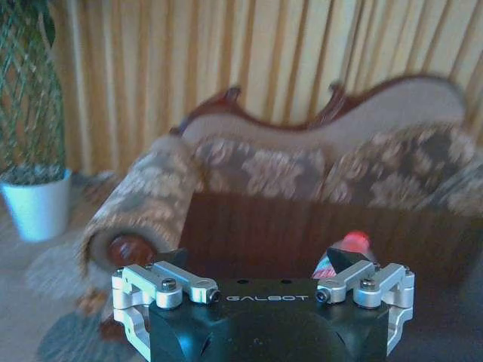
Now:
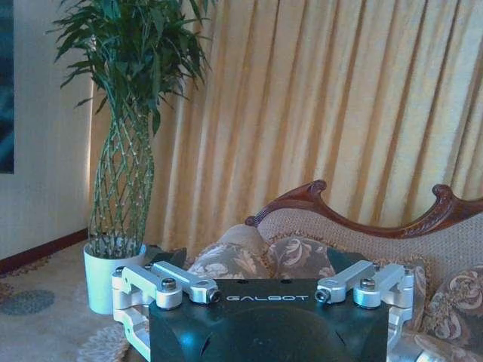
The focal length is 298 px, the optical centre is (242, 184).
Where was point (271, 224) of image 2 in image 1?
[195, 131]
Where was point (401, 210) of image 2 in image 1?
[306, 107]
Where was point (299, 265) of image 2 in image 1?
[224, 162]
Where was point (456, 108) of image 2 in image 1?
[349, 9]
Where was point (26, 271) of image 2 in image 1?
out of view
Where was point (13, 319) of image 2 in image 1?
out of view
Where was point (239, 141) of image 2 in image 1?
[149, 51]
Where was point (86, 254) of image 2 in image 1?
[5, 185]
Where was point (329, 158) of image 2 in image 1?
[242, 65]
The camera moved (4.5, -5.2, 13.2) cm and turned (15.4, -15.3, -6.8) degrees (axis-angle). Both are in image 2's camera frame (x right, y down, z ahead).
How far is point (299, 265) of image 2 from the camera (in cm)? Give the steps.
In image 1: (224, 162)
Lens distortion: small
With the camera's turn undone = (224, 162) rotated by (-15.4, 15.3, 6.8) degrees = (303, 246)
Shift in y = 246 - 265 = -19 px
Pixels from centre = 246 - 184 = 62 px
Depth = (focal length × move down - pixels from centre × move ahead) / shift = (298 × (-5.2) - 62 × 13.2) / (-19) = (-1549.6 - 818.4) / (-19) = -2368 / (-19) = 124.6 cm
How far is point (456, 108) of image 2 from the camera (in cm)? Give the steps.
In image 1: (349, 9)
Lens distortion: small
With the camera's turn undone = (349, 9) rotated by (-15.4, 15.3, 6.8) degrees = (449, 106)
Shift in x = 449 - 456 = -7 px, too small to triangulate
Depth by eye ≈ 171.0 cm
